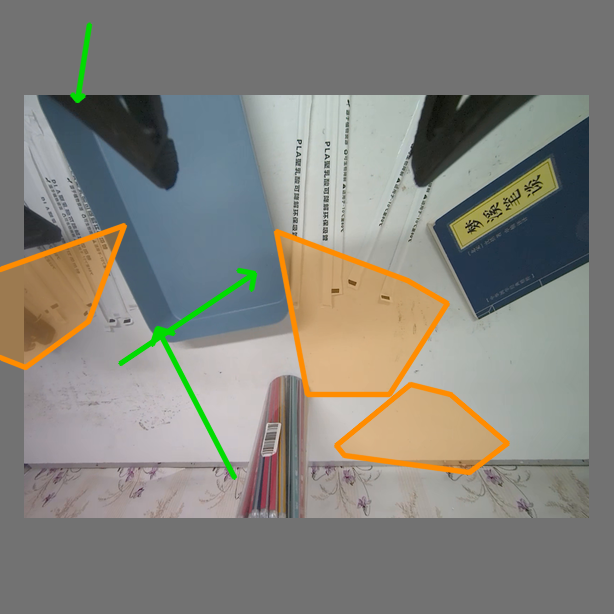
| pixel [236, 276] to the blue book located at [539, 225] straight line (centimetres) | 33 |
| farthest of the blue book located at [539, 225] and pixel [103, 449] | pixel [103, 449] |
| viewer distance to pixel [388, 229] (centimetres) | 27 |
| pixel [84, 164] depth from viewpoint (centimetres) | 23 |
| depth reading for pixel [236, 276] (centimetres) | 30 |
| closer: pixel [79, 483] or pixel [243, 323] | pixel [243, 323] |
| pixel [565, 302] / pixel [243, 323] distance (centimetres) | 38 |
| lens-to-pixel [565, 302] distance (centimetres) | 30 |
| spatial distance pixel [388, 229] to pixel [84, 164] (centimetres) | 33 |
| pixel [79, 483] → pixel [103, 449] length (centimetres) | 12 |
